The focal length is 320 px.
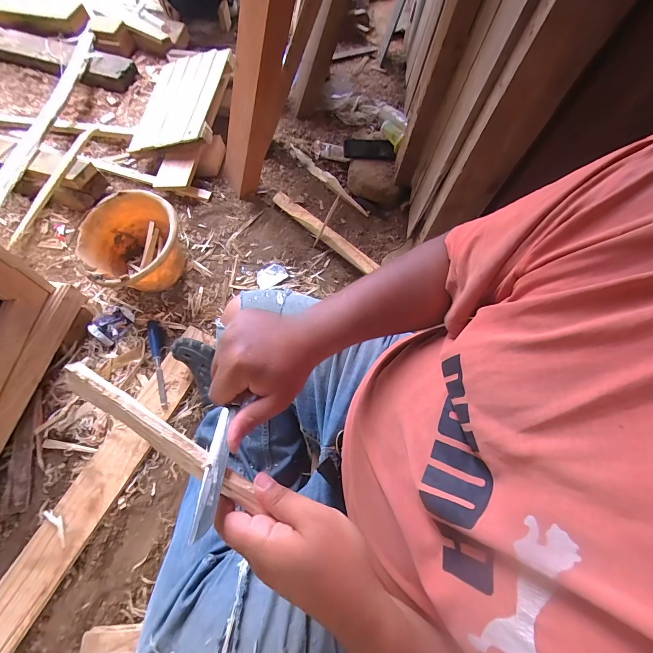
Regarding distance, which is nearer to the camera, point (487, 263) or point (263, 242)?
point (487, 263)

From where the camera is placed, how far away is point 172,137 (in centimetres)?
94.0

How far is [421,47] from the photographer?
3.958 ft

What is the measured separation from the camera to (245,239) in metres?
0.960

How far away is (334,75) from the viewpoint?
132.2cm

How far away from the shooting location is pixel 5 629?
55.8cm

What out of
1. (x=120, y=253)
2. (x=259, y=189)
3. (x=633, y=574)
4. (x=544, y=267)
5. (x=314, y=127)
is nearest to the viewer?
(x=633, y=574)

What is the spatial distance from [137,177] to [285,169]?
469 mm

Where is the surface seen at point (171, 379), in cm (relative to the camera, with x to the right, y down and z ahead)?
(-37.8, 12.8, 77.8)

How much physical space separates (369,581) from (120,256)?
975mm

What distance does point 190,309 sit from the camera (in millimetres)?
857

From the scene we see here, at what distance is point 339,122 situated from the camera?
3.880ft

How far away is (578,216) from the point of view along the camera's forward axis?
0.227 m

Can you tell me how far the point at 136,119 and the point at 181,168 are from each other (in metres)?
0.448

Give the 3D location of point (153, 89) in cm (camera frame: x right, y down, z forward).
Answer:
(-66.1, -90.3, 121.9)

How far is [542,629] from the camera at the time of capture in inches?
7.31

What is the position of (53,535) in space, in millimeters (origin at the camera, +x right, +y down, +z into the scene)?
(-533, 408, 622)

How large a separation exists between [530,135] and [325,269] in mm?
544

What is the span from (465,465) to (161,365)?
2.442 ft

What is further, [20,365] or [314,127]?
[314,127]

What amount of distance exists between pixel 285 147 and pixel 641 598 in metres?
1.244

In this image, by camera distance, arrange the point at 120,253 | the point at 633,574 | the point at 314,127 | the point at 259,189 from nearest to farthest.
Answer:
the point at 633,574 → the point at 120,253 → the point at 259,189 → the point at 314,127
